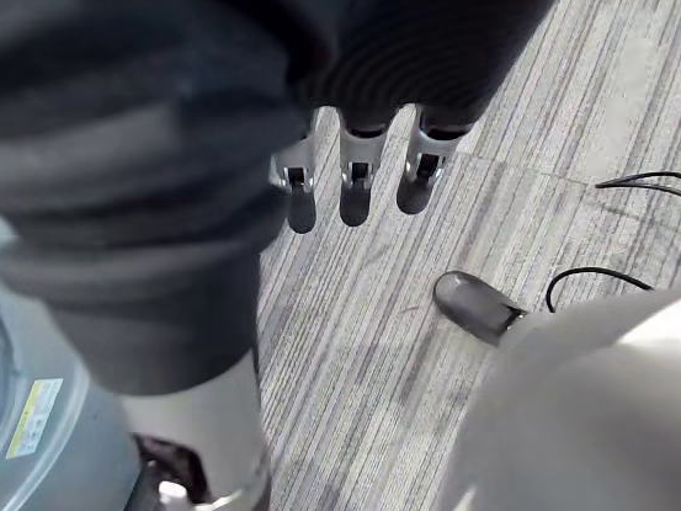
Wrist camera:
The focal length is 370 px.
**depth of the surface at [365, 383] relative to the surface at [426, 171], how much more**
0.391 m

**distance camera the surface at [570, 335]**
0.147 m

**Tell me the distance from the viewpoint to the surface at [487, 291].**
0.507 m

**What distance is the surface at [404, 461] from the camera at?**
0.509 m

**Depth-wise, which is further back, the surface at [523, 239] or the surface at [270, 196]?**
The surface at [523, 239]

